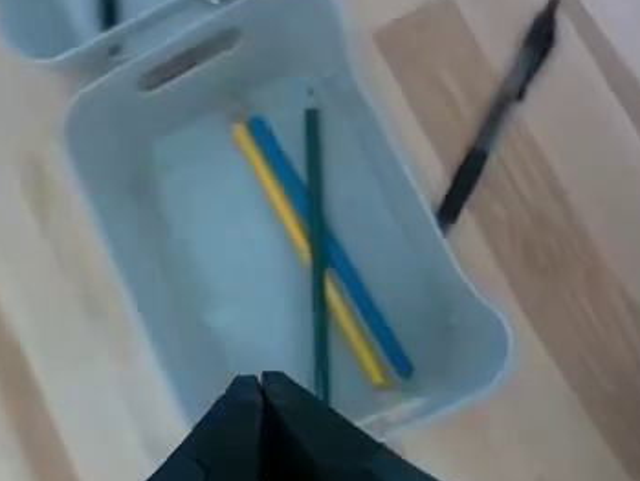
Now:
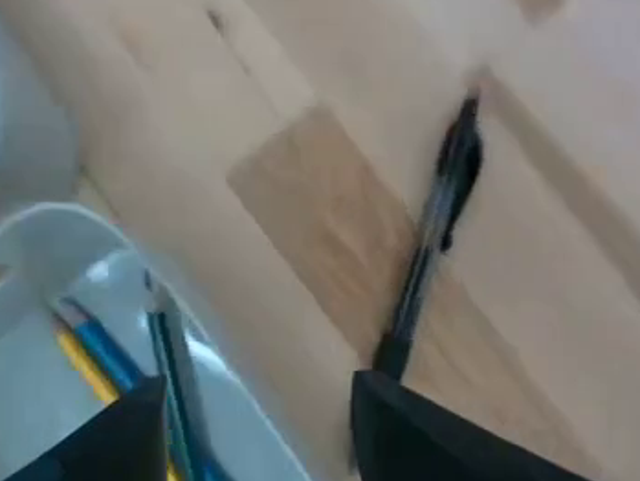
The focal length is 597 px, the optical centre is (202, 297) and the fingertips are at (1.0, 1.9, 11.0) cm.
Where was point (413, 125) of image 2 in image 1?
[510, 13]
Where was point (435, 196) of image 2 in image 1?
[519, 61]
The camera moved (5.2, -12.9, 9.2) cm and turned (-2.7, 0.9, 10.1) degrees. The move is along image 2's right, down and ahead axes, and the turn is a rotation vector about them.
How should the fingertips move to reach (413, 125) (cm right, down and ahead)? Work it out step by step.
Same point in image 1: (510, 13)
Lens distortion: small
With the camera's turn undone = (510, 13) rotated by (2.7, -0.9, -10.1) degrees = (448, -70)
Parallax in y = -70 - 125 = -195 px
Pixels from centre = -70 - 297 = -367 px
Depth = (focal length * move down - pixels from centre * move ahead) / parallax = (597 * (-12.9) - (-367) * 9.2) / (-195) = (-7701.3 - (-3376.4)) / (-195) = -4324.9 / (-195) = 22.2 cm
Right of the camera = (x - centre x) * depth / focal length = (413 - 202) * 22.2 / 597 = 7.8 cm
Down from the camera = (y - centre y) * depth / focal length = (125 - 297) * 22.2 / 597 = -6.4 cm
Offset = (right, down, depth) - fingertips = (7.8, -6.4, 22.2) - (1.0, 1.9, 11.0) = (6.8, -8.3, 11.2) cm
Would the fingertips close on that exact spot? no
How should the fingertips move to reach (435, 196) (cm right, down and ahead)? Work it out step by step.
Same point in image 1: (519, 61)
Lens distortion: small
With the camera's turn undone = (519, 61) rotated by (2.7, -0.9, -10.1) degrees = (465, -22)
Parallax in y = -22 - 196 = -218 px
Pixels from centre = -22 - 297 = -319 px
Depth = (focal length * move down - pixels from centre * move ahead) / parallax = (597 * (-12.9) - (-319) * 9.2) / (-218) = (-7701.3 - (-2934.8)) / (-218) = -4766.5 / (-218) = 21.9 cm
Right of the camera = (x - centre x) * depth / focal length = (435 - 202) * 21.9 / 597 = 8.5 cm
Down from the camera = (y - centre y) * depth / focal length = (196 - 297) * 21.9 / 597 = -3.7 cm
Offset = (right, down, depth) - fingertips = (8.5, -3.7, 21.9) - (1.0, 1.9, 11.0) = (7.5, -5.6, 10.9) cm
Would the fingertips close on that exact spot? no
